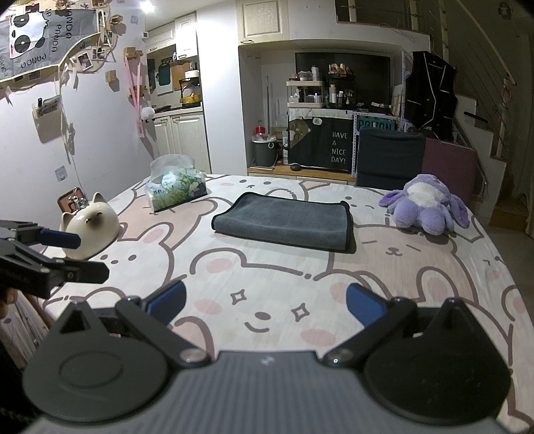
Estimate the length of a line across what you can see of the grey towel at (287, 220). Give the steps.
Actual size ≈ 30.5 cm
Opposite edges: (220, 214), (351, 227)
Apparent size = √((351 - 220)² + (227 - 214)²) = 132 px
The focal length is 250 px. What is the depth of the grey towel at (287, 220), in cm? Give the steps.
Depth = focal length × actual size / apparent size = 250 × 30.5 / 132 = 57.8 cm
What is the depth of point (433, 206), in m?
0.485
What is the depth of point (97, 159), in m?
0.963
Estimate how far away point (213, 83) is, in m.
2.089
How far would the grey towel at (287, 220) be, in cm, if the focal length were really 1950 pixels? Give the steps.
Depth = focal length × actual size / apparent size = 1950 × 30.5 / 132 = 450.6 cm
